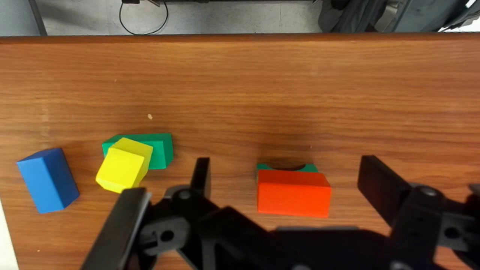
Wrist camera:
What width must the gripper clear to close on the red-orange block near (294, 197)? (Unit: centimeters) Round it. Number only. 4
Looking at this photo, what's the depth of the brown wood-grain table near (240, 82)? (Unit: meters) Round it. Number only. 0.27
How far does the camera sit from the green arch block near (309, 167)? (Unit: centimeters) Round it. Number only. 29
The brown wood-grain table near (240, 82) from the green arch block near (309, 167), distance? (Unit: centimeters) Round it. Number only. 11
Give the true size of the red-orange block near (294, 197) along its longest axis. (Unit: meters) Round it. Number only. 0.06
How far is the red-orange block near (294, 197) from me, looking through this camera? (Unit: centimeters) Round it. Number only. 24
